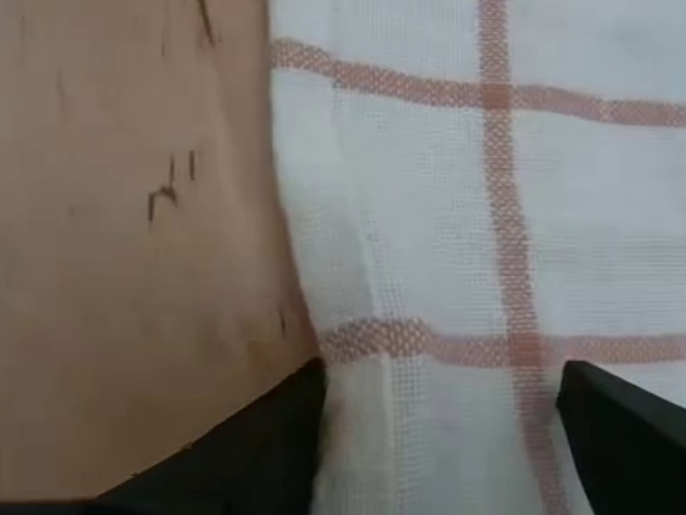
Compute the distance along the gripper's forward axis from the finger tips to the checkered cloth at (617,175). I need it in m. 0.035 m
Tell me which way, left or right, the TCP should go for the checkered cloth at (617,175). right
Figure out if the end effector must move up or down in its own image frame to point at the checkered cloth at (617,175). up
